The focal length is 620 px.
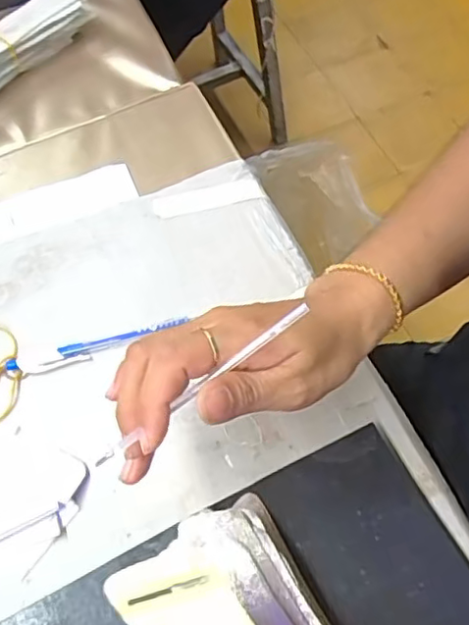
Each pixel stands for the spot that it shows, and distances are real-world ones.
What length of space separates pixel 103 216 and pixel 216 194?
90 mm

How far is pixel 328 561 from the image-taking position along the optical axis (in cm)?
34.9

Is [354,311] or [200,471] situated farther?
[200,471]

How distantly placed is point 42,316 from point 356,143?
1.187m

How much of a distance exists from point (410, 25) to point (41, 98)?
135.6cm

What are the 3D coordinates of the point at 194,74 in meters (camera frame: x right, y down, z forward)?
(-0.099, -0.592, 1.520)

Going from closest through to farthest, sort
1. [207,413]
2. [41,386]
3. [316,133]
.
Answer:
1. [207,413]
2. [41,386]
3. [316,133]

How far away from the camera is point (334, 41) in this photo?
1.604m

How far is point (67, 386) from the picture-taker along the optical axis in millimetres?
417

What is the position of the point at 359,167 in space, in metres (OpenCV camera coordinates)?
(0.285, -0.333, 1.428)

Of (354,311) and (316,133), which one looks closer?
(354,311)

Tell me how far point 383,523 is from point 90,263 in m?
0.267

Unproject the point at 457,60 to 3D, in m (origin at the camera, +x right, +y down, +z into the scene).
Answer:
(0.551, -0.624, 1.546)

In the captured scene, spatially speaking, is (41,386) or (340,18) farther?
(340,18)

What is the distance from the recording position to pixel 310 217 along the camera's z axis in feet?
2.207

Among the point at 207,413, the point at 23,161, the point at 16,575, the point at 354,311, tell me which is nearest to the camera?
the point at 207,413

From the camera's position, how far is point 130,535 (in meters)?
0.377

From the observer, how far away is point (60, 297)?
0.449m

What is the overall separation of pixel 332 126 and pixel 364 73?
0.190 metres

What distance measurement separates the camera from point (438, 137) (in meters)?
1.441

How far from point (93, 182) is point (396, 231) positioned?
25.8 cm

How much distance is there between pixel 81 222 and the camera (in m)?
0.478

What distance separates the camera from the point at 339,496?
36.3 cm
